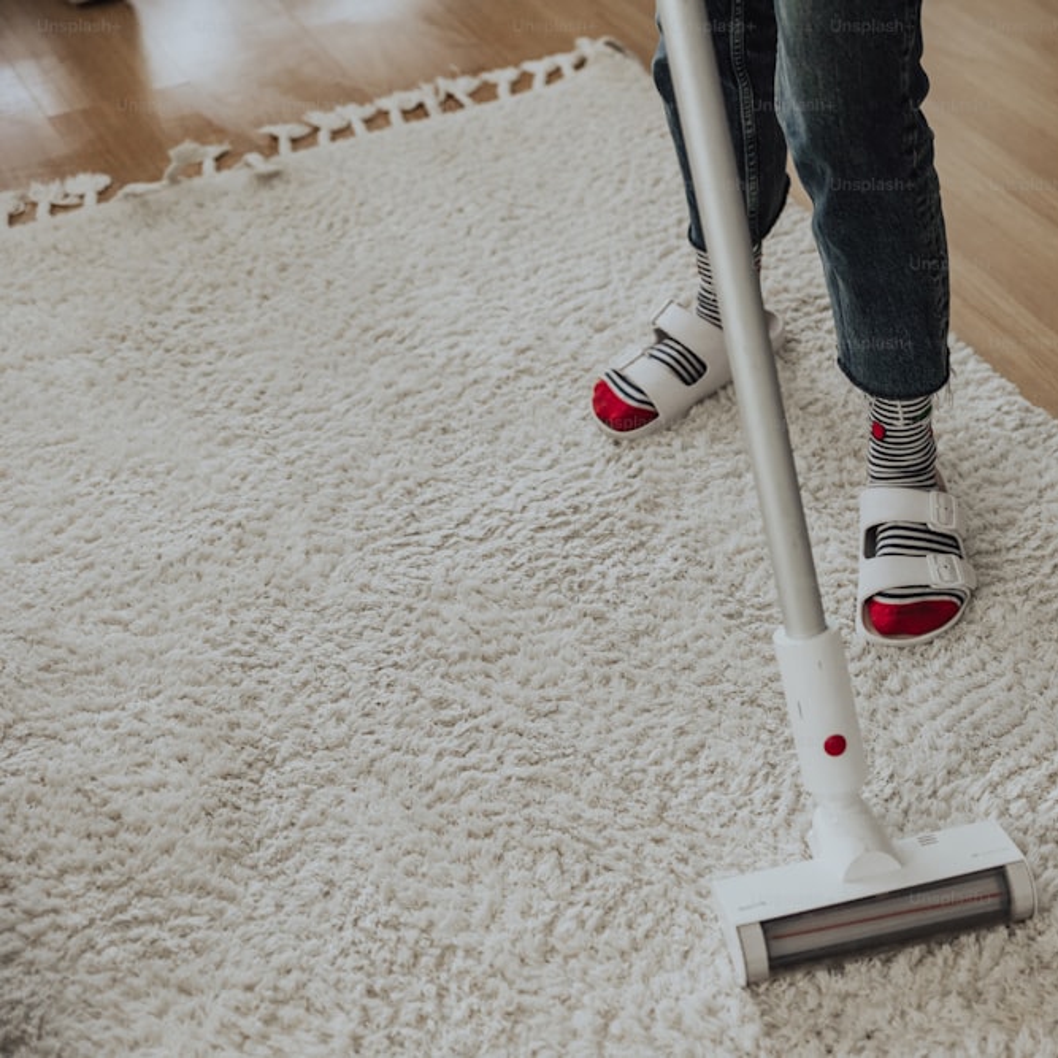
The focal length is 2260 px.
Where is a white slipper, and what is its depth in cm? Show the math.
Location: (663, 375)
Edge pixels: (597, 424), (768, 311)
Apparent size = √((768 - 597)² + (424 - 311)²) = 205 px
Real size ≈ 20.5 cm
Depth = focal length × real size / apparent size = 2260 × 20.5 / 205 = 226.0 cm
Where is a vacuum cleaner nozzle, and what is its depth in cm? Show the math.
Location: (874, 904)
Edge pixels: (725, 930), (1027, 870)
Apparent size = √((1027 - 725)² + (930 - 870)²) = 308 px
Real size ≈ 23.4 cm
Depth = focal length × real size / apparent size = 2260 × 23.4 / 308 = 171.7 cm
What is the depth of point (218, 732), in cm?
194.1
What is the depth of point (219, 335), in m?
2.40
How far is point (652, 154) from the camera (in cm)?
266.9
